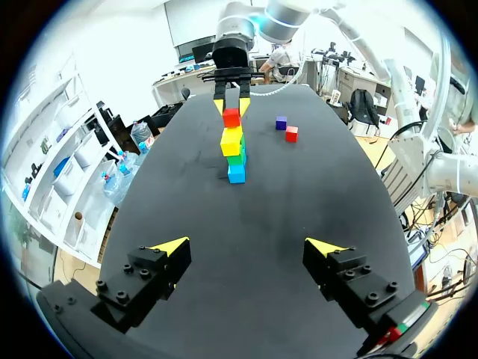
Prompt: check: width of the yellow cube @ column 231, row 137 < 0.05 m?
A) No
B) Yes
Response: B) Yes

Prompt: the depth at the yellow cube @ column 231, row 137?
A) 0.284 m
B) 0.419 m
Response: A) 0.284 m

